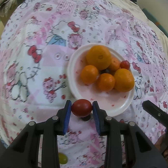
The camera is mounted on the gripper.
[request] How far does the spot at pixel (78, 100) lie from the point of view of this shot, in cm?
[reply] Close to 12.3 cm.
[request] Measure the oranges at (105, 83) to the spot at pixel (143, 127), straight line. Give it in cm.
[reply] The distance is about 22.2 cm.
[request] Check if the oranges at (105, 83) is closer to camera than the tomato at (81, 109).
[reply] no
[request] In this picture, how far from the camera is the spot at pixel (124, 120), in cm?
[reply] It's about 19.0 cm away.
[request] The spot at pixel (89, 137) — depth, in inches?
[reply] Close to 6.3 in.
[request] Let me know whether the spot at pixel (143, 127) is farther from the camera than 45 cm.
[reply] no
